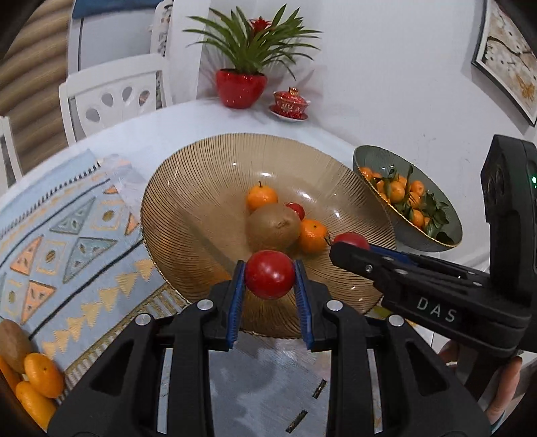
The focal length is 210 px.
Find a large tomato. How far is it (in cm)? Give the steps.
Position in the image: (269, 272)
Edge pixels: (244, 274), (294, 274)
Size in pixels = 294 − 244 = 50 px
Real size ≈ 2.7 cm
Depth = focal length × real size ÷ size in pixels = 210 × 2.7 ÷ 50 = 11.3 cm
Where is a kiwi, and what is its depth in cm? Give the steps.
Position in the image: (273, 226)
Edge pixels: (246, 227), (300, 227)
Size in pixels = 300 − 246 = 54 px
Real size ≈ 5.7 cm
Depth = focal length × real size ÷ size in pixels = 210 × 5.7 ÷ 54 = 22.2 cm
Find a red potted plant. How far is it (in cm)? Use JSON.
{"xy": [252, 44], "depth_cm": 40.5}
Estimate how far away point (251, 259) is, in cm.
11.3
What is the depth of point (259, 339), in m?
0.16
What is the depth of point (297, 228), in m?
0.22
